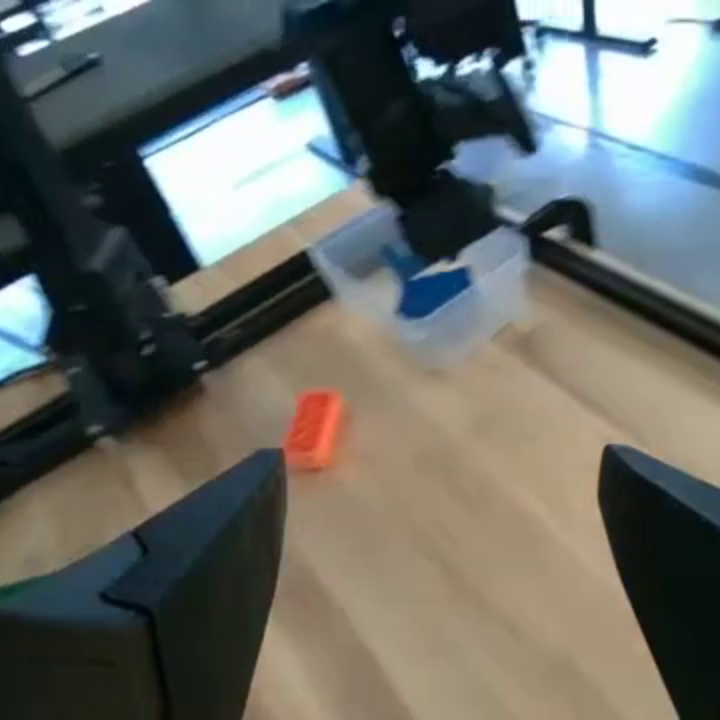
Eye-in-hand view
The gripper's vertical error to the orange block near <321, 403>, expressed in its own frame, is 0.165 m down.
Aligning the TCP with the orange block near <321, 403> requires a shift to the left.
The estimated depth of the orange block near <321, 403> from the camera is 0.537 m.
